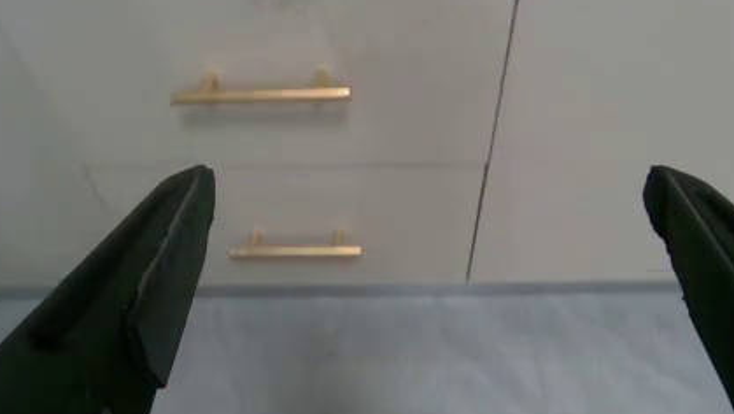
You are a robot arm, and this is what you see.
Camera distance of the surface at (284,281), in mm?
774

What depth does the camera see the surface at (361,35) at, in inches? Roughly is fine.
18

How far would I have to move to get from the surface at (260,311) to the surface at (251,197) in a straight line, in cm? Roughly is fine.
22

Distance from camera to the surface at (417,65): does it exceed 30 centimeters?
yes

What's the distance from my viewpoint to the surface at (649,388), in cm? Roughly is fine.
70

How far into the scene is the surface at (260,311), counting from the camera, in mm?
795

